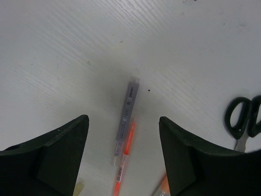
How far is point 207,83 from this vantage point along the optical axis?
0.192 m

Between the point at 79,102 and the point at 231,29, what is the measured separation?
0.187 meters

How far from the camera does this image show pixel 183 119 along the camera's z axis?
8.12 inches

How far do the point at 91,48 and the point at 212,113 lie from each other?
0.171 m

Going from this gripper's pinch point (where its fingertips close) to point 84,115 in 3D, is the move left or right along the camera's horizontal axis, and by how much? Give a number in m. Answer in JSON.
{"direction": "left", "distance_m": 0.034}

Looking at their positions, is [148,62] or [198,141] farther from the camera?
[148,62]

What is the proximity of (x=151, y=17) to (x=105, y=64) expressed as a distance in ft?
0.221

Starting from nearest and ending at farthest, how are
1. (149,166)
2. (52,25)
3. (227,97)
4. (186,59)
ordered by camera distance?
(52,25) < (186,59) < (227,97) < (149,166)

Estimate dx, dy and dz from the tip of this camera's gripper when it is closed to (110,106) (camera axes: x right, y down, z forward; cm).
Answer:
(-1.7, -0.9, 4.1)

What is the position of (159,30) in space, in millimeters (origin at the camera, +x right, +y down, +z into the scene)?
(33, -73, 166)

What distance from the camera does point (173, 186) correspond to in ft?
0.328

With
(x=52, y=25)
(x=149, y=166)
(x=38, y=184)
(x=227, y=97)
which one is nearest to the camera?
(x=38, y=184)

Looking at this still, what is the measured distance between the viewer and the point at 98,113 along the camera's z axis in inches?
7.55

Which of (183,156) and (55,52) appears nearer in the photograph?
(183,156)

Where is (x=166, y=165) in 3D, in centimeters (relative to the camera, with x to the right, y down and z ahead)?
(2.8, 4.9, 11.9)

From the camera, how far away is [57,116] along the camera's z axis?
0.188m

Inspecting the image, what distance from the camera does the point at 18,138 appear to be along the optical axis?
7.63 inches

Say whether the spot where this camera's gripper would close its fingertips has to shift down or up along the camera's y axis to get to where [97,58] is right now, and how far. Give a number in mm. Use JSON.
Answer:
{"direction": "up", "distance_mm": 62}

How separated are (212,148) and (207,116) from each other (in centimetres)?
14.8

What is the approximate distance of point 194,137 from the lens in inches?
3.62

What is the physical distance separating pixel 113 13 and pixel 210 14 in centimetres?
10.1

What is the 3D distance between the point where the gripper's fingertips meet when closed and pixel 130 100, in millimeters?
41

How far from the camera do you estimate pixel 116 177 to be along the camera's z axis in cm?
22.9

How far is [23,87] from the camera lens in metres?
0.173

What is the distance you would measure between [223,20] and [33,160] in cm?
20.6

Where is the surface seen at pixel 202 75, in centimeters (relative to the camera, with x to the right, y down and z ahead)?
(8.7, -2.9, 18.8)

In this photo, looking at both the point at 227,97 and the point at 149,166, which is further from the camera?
the point at 149,166
